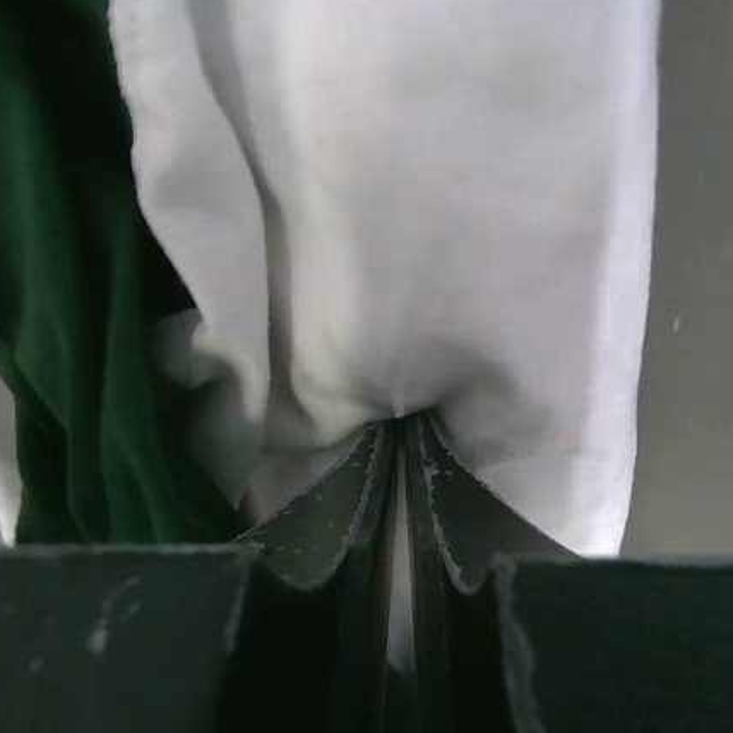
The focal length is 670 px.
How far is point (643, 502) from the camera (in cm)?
14.9
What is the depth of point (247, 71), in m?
0.115
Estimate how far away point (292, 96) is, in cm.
11.4
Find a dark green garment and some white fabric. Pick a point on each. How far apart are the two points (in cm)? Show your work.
Dark green garment: pixel (9, 223), depth ≈ 12.6 cm
White fabric: pixel (393, 108), depth ≈ 11.2 cm
Difference in the image plane ≈ 7.5 cm
Depth difference = 12.6 - 11.2 = 1.4 cm
Straight-line distance = √(difference in the image plane² + depth difference²) = √(7.5² + 1.4²) = 7.6 cm
